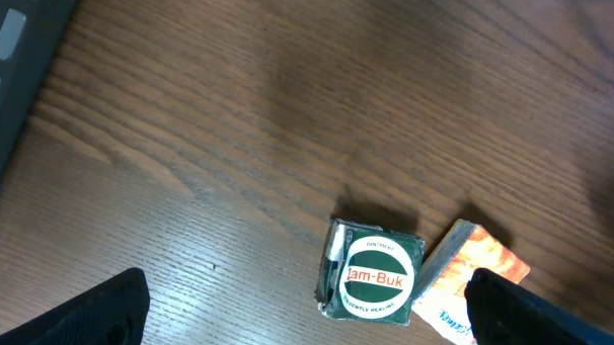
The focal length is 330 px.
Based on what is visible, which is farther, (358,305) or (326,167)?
(326,167)

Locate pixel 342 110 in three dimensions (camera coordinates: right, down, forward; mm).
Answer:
(26, -45, 239)

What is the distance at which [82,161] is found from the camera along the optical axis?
225mm

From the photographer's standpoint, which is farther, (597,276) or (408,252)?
(597,276)

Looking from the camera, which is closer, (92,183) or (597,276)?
(92,183)

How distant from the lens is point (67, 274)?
22.7 cm

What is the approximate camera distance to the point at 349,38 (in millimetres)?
237

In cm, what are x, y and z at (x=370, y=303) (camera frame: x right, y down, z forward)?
(4.2, 8.6, 21.7)

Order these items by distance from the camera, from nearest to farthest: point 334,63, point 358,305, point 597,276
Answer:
1. point 358,305
2. point 334,63
3. point 597,276

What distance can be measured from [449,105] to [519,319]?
0.202 meters

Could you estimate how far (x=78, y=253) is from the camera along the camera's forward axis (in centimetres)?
22.7

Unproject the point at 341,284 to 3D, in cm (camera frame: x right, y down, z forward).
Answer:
(2.3, 7.3, 21.4)

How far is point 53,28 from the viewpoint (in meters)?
0.209

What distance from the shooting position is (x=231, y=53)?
23.0 cm

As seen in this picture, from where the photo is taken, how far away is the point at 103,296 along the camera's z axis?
7.6cm

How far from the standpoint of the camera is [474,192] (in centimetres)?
25.0

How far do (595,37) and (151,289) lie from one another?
0.383m

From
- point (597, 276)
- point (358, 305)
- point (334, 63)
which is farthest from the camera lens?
point (597, 276)

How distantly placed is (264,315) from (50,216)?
0.544 feet

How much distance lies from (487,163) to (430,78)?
0.258 feet

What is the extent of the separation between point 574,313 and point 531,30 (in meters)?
0.226

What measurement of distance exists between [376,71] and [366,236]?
118 mm

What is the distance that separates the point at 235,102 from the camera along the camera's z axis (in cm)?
23.2
